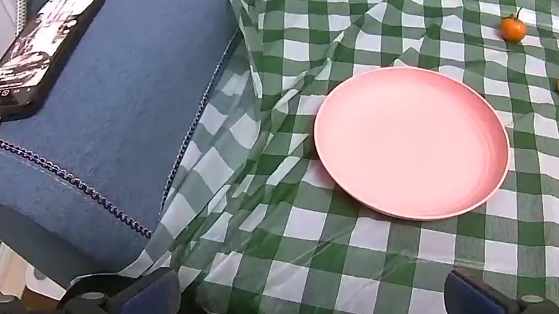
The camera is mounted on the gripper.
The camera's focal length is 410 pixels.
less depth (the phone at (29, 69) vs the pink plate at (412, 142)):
phone
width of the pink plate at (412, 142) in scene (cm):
19.8
